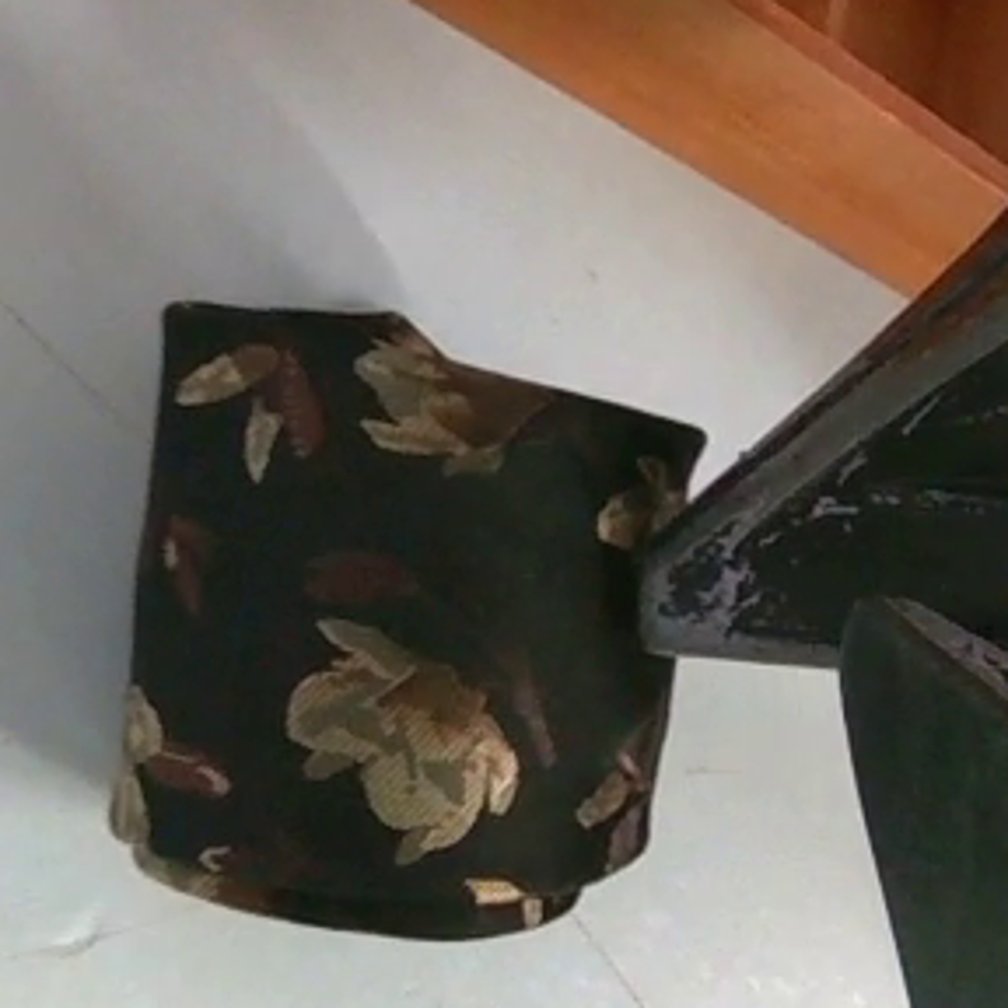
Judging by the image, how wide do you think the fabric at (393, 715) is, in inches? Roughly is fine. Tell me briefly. Edge to edge, the fabric at (393, 715) spans 3 in.
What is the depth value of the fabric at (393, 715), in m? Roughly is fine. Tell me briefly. Looking through the camera, the fabric at (393, 715) is about 0.19 m away.
